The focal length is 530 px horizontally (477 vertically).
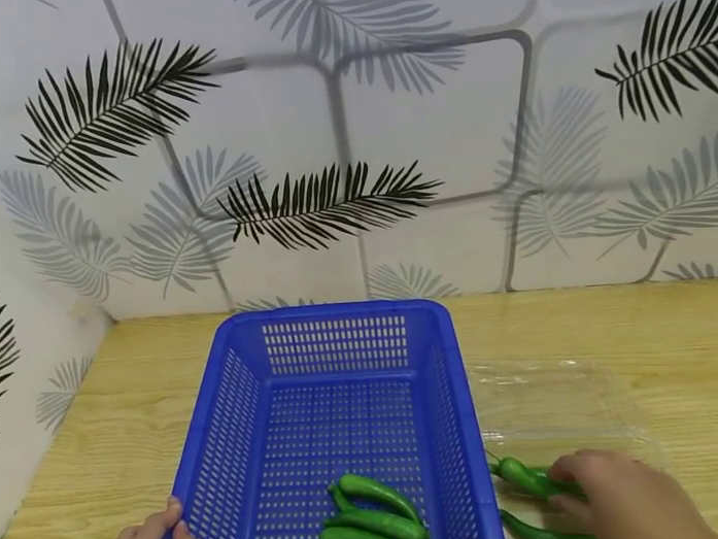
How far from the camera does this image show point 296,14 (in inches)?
19.13

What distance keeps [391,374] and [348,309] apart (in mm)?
114

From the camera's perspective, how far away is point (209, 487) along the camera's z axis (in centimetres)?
47.9

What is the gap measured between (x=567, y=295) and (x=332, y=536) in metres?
0.47

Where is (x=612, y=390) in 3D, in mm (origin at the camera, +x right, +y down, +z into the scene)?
(283, 150, 609)

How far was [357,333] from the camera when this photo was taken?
0.63m

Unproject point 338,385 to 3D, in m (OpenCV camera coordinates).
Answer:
(-0.026, 0.158, 0.648)

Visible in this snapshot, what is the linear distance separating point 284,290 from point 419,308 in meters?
0.24

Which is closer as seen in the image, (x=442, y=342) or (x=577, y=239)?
(x=442, y=342)

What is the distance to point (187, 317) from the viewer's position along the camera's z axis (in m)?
0.80

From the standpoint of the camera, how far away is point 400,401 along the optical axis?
624 mm

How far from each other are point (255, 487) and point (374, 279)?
0.34 m

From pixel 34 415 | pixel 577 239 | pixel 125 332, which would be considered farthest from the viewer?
pixel 125 332

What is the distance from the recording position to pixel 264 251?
71.2 centimetres

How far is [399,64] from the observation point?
1.713 ft

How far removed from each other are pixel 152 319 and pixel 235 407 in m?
0.30

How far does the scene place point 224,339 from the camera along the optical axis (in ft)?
1.96

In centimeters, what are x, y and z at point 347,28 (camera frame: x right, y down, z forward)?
(-1.1, -24.6, 49.7)

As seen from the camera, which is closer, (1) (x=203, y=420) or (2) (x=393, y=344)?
(1) (x=203, y=420)

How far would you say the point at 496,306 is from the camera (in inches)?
29.37

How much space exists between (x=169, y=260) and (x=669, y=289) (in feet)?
2.20

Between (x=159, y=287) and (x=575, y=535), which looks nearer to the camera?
(x=575, y=535)

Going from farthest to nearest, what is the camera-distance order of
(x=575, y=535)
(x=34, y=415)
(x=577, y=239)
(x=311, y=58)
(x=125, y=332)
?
1. (x=125, y=332)
2. (x=577, y=239)
3. (x=34, y=415)
4. (x=311, y=58)
5. (x=575, y=535)
